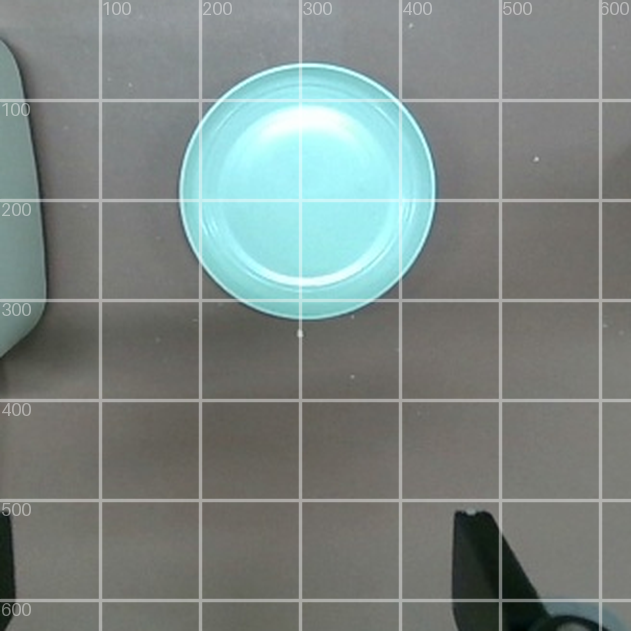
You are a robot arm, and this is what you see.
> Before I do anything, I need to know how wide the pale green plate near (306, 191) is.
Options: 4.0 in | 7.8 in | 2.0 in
7.8 in
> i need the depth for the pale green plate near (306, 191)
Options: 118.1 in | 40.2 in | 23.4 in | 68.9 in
23.4 in
